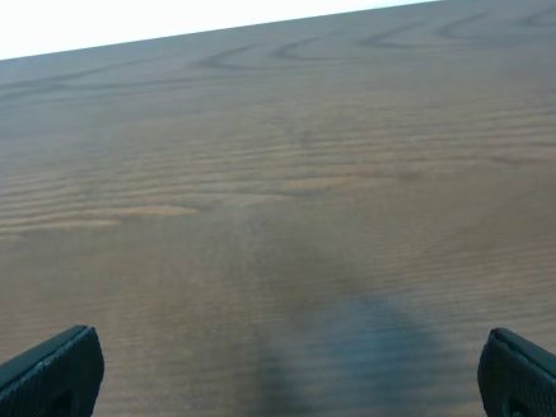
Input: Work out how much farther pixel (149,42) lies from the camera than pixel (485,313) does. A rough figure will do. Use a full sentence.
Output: Behind pixel (485,313), at a greater camera distance, sits pixel (149,42), by 32cm.
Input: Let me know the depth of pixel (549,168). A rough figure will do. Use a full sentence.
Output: The z-distance from the camera to pixel (549,168) is 32cm.
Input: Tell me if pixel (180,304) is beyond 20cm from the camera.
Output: yes
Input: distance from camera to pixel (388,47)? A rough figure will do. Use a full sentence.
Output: Pixel (388,47) sits 48cm from the camera.
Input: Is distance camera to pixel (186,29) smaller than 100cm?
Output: yes
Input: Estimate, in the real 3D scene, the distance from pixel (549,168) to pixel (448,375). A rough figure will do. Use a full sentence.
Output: Going straight from pixel (549,168) to pixel (448,375) covers 20cm.
